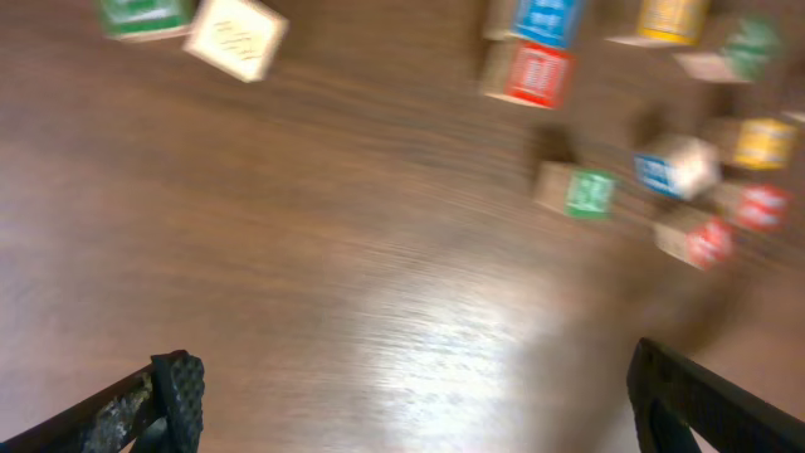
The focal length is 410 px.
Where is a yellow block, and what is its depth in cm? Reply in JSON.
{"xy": [767, 134], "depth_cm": 28.8}
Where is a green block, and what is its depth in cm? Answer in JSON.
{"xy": [591, 190], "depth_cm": 26.3}
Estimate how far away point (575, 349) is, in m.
0.35
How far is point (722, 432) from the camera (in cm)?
6.3
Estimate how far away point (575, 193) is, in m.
0.26
